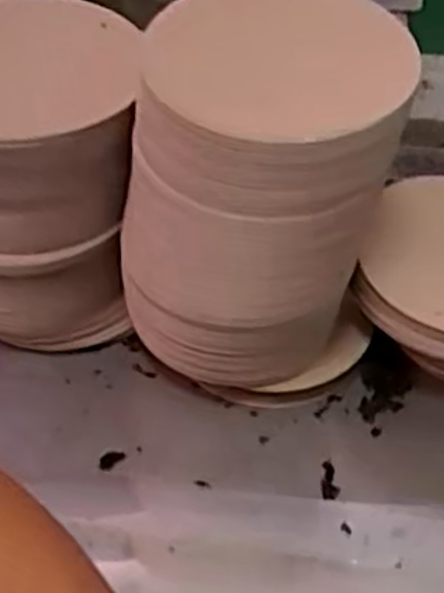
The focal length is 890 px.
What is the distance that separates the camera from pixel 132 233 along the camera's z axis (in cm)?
55.9

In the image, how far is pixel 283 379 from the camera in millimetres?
613

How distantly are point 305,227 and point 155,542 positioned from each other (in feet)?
0.72

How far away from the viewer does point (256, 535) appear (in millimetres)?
569

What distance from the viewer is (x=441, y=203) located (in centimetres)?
63.2

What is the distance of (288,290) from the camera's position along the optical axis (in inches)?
21.20

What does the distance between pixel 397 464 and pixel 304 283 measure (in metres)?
0.16

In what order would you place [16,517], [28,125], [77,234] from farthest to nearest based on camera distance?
[77,234]
[28,125]
[16,517]

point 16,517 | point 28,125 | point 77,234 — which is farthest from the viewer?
point 77,234

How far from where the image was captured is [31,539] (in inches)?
14.34

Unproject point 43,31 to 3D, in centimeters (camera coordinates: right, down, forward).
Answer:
(-11.2, -16.6, 58.2)

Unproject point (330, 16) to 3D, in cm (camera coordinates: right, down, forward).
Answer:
(6.3, -16.1, 52.4)

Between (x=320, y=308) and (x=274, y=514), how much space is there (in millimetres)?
140

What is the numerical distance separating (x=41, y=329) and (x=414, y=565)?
0.30 metres

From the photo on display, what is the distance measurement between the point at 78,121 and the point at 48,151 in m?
0.03

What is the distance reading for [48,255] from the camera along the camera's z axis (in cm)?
59.8

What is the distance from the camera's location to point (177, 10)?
569mm

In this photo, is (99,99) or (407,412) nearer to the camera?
(99,99)

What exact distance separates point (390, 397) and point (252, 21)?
27.8cm

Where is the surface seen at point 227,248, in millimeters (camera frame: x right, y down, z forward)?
(3, -28, 522)

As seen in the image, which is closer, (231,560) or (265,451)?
(231,560)

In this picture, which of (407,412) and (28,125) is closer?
(28,125)

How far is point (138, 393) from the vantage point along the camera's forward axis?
0.65 m
